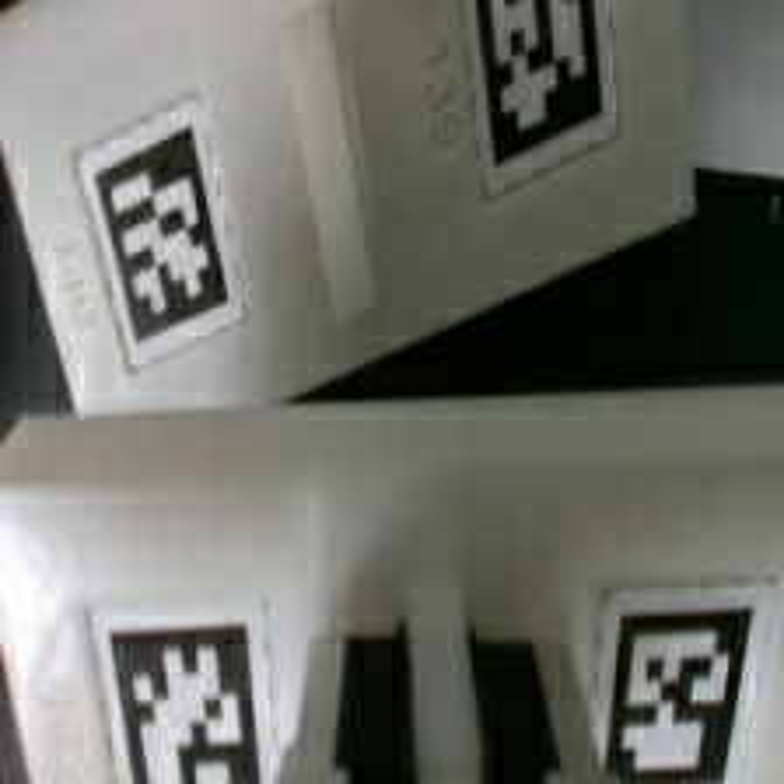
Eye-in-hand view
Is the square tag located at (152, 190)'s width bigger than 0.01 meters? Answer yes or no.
Yes.
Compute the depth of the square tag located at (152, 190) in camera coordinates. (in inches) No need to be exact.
4 inches from the camera.
